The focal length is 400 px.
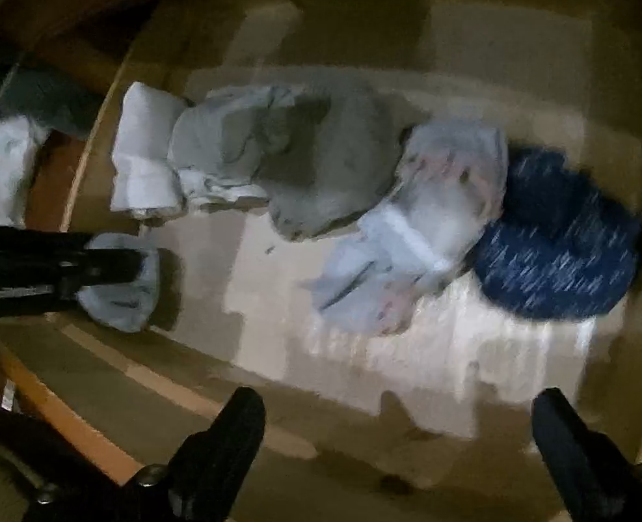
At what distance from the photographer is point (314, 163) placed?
20.9 centimetres

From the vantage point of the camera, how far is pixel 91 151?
0.26 m

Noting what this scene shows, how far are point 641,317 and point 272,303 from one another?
20.6 cm

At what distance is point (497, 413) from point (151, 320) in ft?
0.81

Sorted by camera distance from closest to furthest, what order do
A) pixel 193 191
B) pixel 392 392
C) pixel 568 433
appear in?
pixel 568 433, pixel 392 392, pixel 193 191

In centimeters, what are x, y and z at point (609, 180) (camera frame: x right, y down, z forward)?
(15.7, -4.8, 17.8)

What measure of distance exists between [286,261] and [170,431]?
12.9cm

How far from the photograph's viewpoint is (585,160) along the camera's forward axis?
186mm

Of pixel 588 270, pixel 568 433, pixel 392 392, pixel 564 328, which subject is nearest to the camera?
pixel 568 433

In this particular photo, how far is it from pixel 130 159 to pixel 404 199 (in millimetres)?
189

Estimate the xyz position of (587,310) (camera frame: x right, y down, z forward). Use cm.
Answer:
(12.0, 2.2, 15.3)

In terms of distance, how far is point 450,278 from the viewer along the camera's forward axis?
0.20 m

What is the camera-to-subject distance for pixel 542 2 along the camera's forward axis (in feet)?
0.65

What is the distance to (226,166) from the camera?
0.785ft

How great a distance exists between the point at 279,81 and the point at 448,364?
227 mm

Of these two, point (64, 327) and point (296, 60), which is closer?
point (64, 327)

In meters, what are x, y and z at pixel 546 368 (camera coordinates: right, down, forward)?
(0.115, 0.055, 0.179)

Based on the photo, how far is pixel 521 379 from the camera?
18.3 cm

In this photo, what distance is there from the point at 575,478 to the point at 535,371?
124 mm

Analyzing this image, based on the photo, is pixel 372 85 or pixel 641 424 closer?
pixel 641 424

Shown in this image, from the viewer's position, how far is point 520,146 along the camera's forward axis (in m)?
0.20

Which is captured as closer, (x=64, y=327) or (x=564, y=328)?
(x=564, y=328)

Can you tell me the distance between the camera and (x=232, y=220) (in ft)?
0.89
